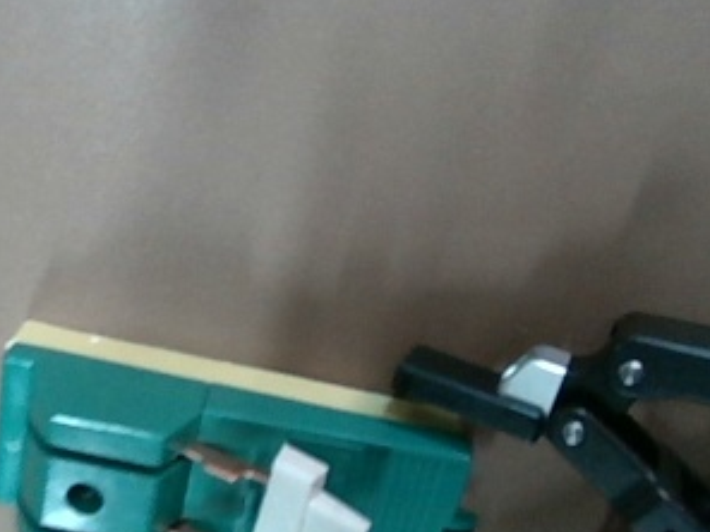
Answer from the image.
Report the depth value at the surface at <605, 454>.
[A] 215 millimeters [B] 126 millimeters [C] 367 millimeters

A

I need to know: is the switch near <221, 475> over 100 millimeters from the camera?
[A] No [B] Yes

B

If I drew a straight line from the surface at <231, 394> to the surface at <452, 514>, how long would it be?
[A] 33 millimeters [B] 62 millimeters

B

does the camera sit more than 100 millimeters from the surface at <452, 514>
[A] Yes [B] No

A

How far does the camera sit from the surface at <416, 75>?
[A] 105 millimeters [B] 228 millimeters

B

